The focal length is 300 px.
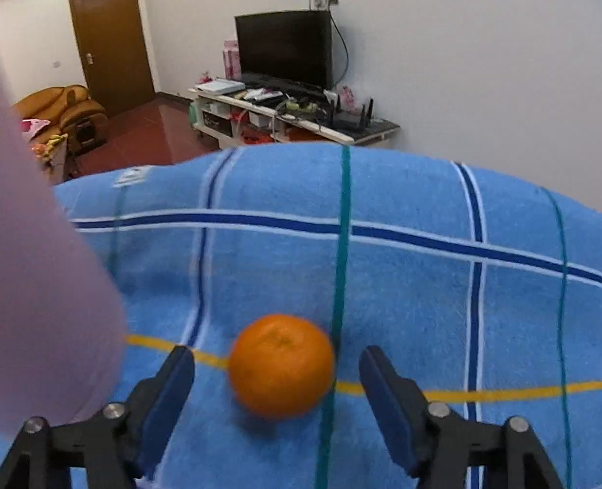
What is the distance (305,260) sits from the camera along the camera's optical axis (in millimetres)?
151

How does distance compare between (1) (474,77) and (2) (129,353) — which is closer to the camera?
(2) (129,353)

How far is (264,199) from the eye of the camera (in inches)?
6.38

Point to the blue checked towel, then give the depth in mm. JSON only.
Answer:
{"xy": [406, 282], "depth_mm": 145}

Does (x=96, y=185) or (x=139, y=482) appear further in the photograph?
(x=96, y=185)

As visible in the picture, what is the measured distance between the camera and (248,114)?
1.645 meters

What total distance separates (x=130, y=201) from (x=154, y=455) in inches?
6.82

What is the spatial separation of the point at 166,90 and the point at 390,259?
4.078 meters

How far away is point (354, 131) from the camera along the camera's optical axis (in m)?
1.187

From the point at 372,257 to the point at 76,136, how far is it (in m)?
3.122

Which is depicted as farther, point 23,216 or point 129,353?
point 129,353

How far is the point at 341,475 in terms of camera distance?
0.329ft

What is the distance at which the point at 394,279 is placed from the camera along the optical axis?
0.146 metres

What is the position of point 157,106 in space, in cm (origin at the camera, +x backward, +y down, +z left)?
(-321.1, -181.9, 177.8)

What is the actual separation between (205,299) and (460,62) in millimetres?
1312

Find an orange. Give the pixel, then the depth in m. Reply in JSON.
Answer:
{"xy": [282, 365], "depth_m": 0.111}

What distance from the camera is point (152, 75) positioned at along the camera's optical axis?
3.249m

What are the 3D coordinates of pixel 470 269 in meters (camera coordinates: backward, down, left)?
(-0.146, 0.012, -0.095)

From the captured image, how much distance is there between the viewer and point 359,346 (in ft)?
0.454
